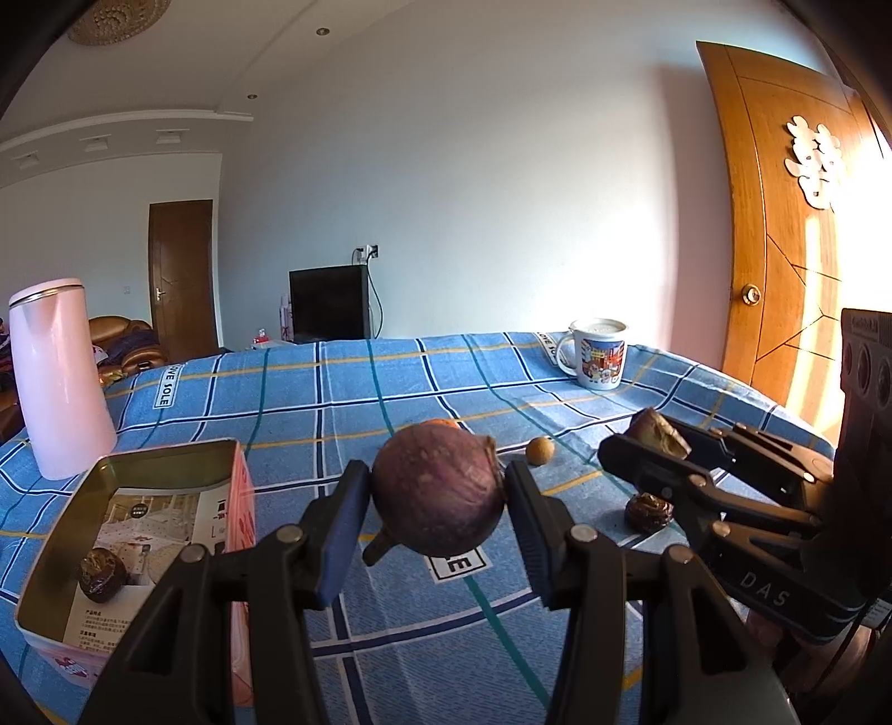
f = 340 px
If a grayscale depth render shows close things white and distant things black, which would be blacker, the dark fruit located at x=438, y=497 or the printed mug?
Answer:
The printed mug
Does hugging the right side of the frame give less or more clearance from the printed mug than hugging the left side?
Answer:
Less
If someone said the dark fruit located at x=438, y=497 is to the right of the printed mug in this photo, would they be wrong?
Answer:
Yes
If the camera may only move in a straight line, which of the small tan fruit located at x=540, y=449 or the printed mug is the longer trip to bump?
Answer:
The printed mug
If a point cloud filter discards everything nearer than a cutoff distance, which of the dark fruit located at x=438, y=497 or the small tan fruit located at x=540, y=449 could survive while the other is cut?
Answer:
The small tan fruit
